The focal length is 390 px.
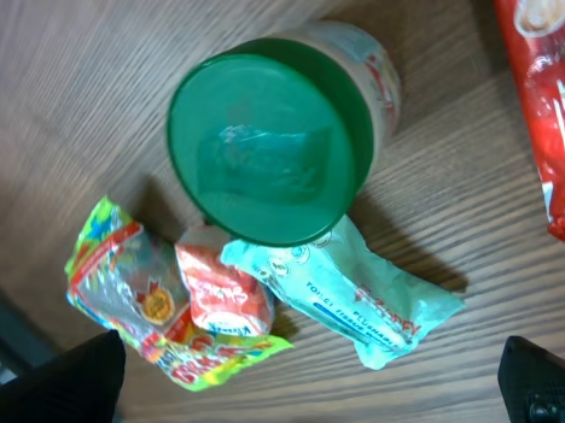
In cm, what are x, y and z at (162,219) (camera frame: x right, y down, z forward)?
(-8.6, 0.6, 28.9)

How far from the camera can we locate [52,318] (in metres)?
0.450

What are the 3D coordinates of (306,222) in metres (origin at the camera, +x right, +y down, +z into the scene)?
(0.008, 0.004, 0.128)

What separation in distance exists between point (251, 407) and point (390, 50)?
0.340 m

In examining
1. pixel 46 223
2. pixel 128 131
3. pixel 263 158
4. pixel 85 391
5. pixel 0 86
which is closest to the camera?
pixel 85 391

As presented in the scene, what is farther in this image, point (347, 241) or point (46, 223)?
point (46, 223)

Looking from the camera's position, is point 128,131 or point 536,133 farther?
point 128,131

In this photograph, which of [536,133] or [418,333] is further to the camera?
[418,333]

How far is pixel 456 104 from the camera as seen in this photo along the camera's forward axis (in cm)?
16.7

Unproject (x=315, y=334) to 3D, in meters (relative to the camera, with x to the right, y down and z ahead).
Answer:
(0.025, 0.090, 0.284)

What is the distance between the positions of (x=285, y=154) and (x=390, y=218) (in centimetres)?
11.0

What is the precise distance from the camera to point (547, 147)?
0.493 ft

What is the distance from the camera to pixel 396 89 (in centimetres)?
16.4

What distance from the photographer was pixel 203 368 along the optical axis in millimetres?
321

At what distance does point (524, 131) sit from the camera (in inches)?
6.34

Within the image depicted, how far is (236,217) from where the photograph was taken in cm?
14.0

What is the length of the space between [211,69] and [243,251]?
0.120 meters

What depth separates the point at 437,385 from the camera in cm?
26.0

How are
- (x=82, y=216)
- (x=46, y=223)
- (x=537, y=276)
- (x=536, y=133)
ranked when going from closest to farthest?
1. (x=536, y=133)
2. (x=537, y=276)
3. (x=82, y=216)
4. (x=46, y=223)

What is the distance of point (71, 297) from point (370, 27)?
0.974ft

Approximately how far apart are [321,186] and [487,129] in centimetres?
9.7

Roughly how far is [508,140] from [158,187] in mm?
214

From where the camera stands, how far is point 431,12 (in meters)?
0.154
